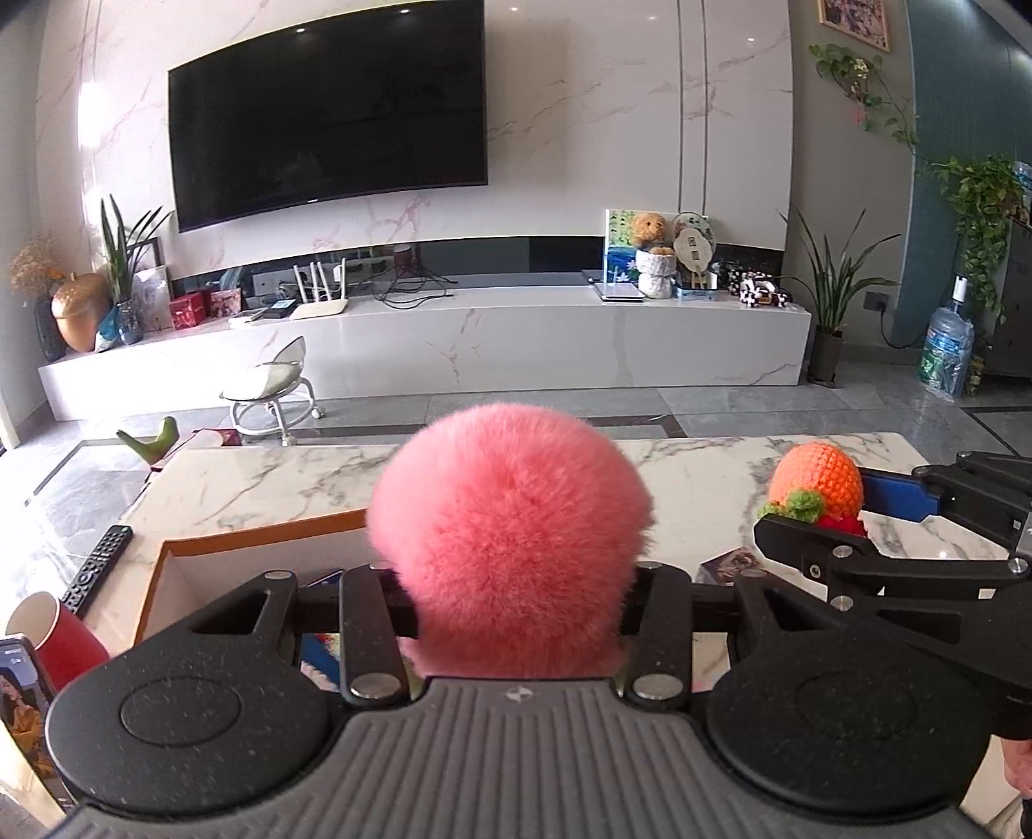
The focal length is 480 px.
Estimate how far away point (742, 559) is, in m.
0.39
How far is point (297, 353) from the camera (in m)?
1.37
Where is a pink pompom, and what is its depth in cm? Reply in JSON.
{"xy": [510, 519], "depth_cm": 9.8}
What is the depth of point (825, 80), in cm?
126.7
